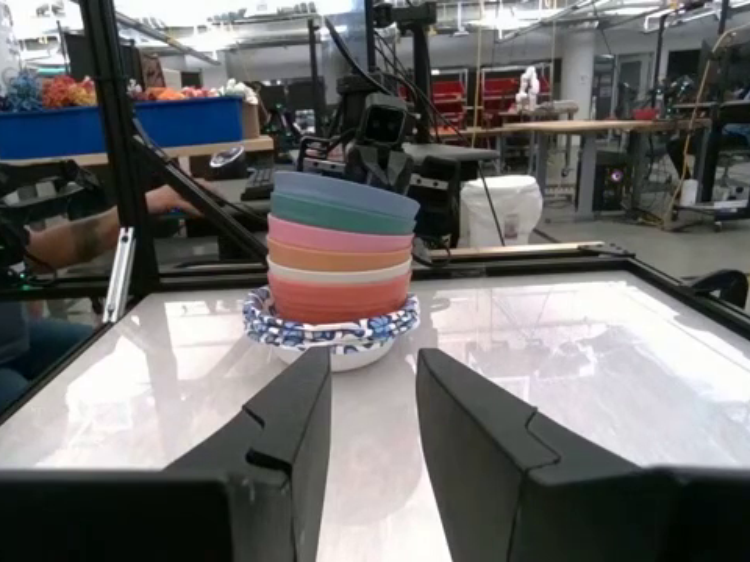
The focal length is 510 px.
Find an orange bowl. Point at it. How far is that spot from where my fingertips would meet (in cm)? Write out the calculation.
Where the fingertips would meet: at (371, 370), depth ≈ 10.9 cm
Orange bowl: at (302, 258), depth ≈ 49.7 cm
Forward = object depth - fingertip depth = 49.7 - 10.9 = 38.8 cm
Right of the fingertips ≈ -3.1 cm
Down from the fingertips ≈ -4.5 cm
Distance = √(forward² + right² + down²) = √(38.8² + (-3.1)² + (-4.5)²) = 39.2 cm
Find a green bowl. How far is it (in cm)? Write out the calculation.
Position in the image: (308, 211)
Edge pixels: (272, 203), (409, 233)
Size in the image = √((409 - 272)² + (233 - 203)²) = 140 px
True size ≈ 14.1 cm
Distance from the camera = focal length · true size / size in the image = 510 · 14.1 / 140 = 51.4 cm
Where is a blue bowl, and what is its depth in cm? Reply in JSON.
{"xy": [353, 195], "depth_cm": 47.7}
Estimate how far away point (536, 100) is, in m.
4.921
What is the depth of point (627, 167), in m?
4.550
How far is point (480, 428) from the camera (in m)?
0.069
